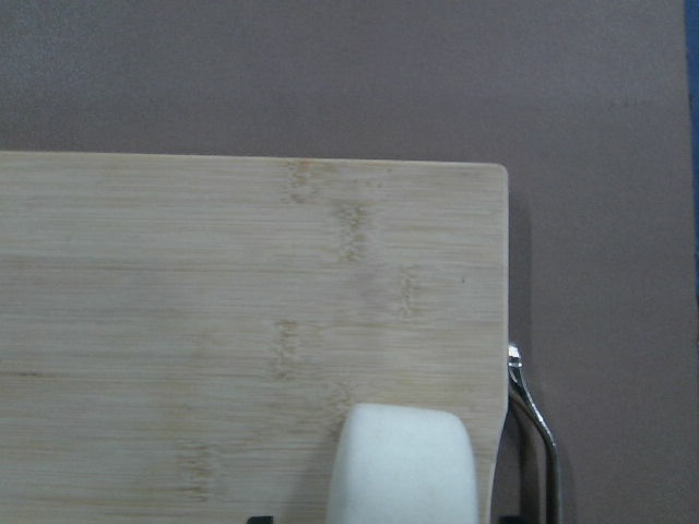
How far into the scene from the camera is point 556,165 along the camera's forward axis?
0.187 m

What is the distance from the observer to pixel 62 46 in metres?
0.189

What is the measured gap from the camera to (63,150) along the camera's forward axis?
0.186m

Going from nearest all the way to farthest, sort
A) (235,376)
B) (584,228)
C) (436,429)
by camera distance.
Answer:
(436,429), (235,376), (584,228)

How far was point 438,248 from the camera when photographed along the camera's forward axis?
0.166 meters

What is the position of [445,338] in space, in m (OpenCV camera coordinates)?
(0.030, 0.024, 0.163)

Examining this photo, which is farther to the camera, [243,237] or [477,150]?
[477,150]

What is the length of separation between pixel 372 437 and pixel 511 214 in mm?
98

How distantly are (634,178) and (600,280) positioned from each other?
0.131 ft

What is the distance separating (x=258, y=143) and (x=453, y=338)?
0.098 meters

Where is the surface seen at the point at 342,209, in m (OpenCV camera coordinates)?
(-0.003, -0.018, 0.167)

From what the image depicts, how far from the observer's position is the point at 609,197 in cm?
18.6

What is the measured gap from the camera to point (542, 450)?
0.177m

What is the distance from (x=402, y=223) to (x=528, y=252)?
51 millimetres

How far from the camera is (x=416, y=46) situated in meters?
0.190

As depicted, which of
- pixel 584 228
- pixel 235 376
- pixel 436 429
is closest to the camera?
pixel 436 429

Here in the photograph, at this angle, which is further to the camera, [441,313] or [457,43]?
[457,43]

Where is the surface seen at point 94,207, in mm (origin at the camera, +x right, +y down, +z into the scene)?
(-85, -19, 168)

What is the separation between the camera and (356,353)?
163mm

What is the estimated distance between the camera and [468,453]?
0.444 ft

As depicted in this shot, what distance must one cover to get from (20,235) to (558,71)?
19.9cm

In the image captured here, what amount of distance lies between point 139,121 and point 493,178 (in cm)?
12.8
